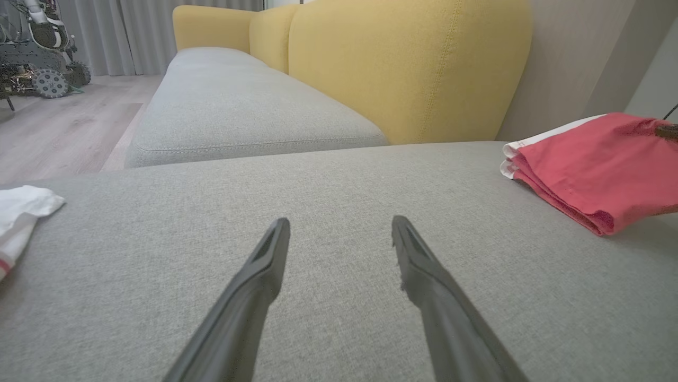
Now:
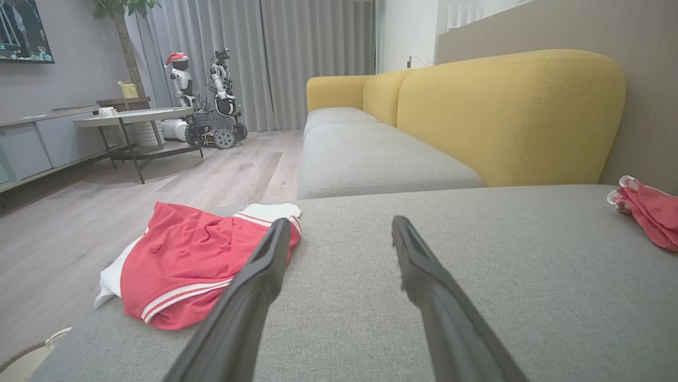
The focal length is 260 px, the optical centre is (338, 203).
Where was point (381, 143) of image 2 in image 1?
[263, 87]
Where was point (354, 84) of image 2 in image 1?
[237, 19]
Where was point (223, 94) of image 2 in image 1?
[41, 17]
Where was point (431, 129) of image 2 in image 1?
[327, 76]
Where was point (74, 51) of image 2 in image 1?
out of view
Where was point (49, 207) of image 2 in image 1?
out of view
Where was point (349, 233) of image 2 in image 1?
[147, 251]
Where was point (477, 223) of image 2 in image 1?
[395, 202]
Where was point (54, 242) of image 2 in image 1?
out of view
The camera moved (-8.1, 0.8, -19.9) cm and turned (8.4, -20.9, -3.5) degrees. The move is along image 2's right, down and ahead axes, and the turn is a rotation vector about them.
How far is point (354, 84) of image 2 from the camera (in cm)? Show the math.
In image 1: (237, 19)
Lens distortion: small
With the camera's turn undone = (237, 19) rotated by (-8.4, 20.9, 3.5) degrees = (349, 78)
Shift in y = 78 − 84 = -6 px, too small to triangulate
Depth by eye ≈ 273.9 cm
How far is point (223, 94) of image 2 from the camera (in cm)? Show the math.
In image 1: (41, 17)
Lens distortion: too large to triangulate
Depth by eye ≈ 263.7 cm
